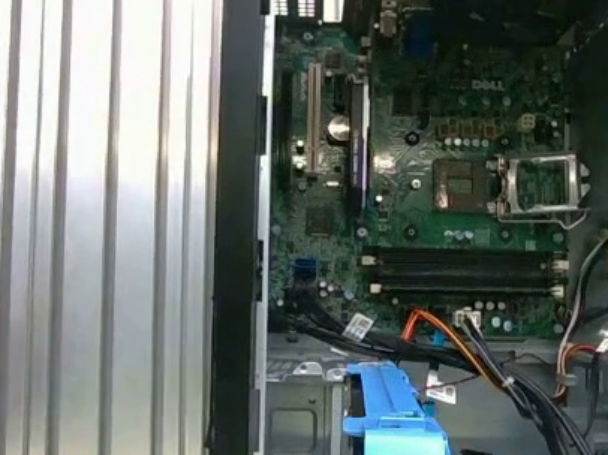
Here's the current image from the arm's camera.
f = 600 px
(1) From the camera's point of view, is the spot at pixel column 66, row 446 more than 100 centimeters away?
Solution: No.
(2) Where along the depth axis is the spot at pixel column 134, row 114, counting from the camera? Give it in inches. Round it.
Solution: Approx. 20 inches.
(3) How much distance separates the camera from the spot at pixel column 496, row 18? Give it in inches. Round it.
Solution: Approx. 16 inches.
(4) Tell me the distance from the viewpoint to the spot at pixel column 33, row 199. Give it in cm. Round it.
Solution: Approx. 49 centimeters.
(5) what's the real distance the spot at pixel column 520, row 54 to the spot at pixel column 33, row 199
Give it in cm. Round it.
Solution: Approx. 41 centimeters.
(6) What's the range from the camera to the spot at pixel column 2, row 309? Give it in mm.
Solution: Approx. 476 millimeters.
